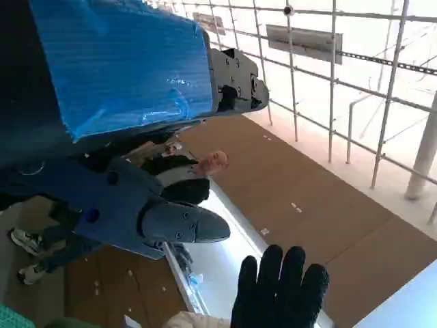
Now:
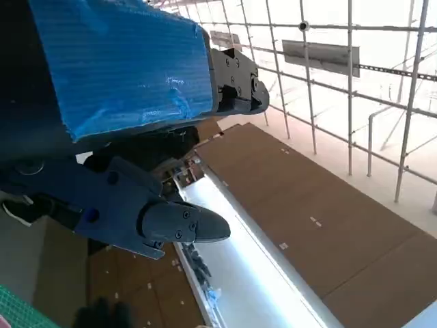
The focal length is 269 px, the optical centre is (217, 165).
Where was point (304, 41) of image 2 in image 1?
[288, 26]
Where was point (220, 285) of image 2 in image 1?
[202, 271]
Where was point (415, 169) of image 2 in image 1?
[391, 157]
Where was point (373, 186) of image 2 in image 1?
[352, 173]
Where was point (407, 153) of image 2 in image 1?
[384, 141]
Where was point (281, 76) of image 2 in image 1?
[265, 62]
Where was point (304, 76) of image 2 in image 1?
[288, 63]
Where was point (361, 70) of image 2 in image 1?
[343, 57]
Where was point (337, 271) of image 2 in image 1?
[316, 255]
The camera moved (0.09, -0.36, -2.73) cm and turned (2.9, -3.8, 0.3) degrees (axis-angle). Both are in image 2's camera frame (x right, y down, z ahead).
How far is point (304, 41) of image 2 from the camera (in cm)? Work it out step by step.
In image 1: (288, 26)
Lens distortion: small
With the camera's turn undone = (288, 26) rotated by (-2.9, 3.8, -0.3) degrees = (305, 40)
Shift in x = 305 - 304 = 1 px, too small to triangulate
Depth by eye ≈ 290.5 cm
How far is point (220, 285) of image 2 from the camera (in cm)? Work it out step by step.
In image 1: (202, 271)
Lens distortion: small
With the camera's turn undone = (202, 271) rotated by (-2.9, 3.8, -0.3) degrees = (220, 287)
Shift in y = 287 - 285 = 2 px, too small to triangulate
Depth by eye ≈ 220.7 cm
